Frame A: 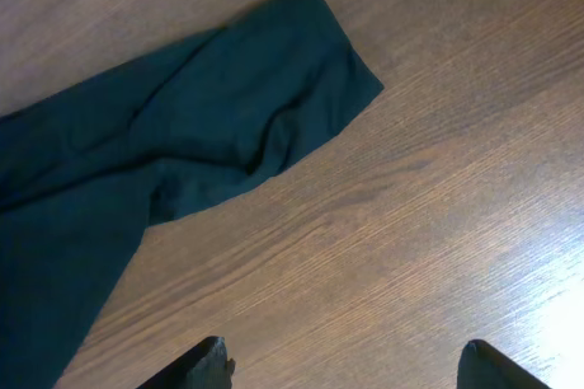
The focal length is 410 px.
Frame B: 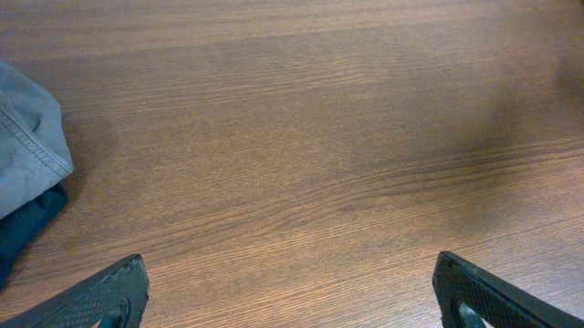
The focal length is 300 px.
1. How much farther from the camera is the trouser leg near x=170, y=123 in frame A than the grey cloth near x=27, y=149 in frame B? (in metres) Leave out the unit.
0.127
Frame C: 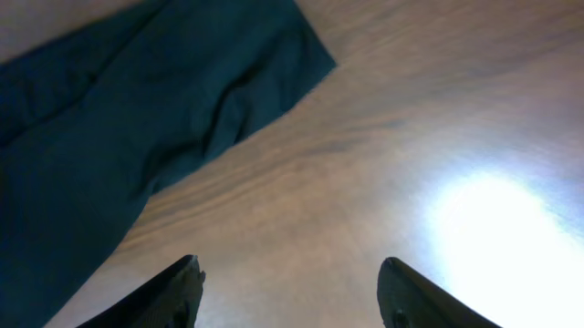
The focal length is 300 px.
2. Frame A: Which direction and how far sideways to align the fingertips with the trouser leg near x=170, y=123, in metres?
0.159 left
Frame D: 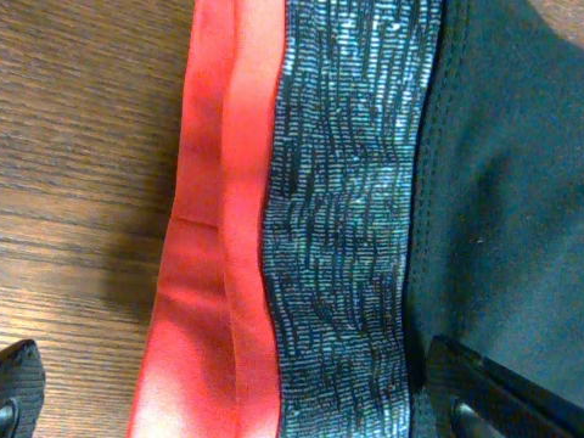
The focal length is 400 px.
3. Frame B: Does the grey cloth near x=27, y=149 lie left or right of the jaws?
left
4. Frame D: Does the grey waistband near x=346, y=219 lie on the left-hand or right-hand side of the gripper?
right
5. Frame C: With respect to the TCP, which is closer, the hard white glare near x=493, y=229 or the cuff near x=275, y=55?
cuff
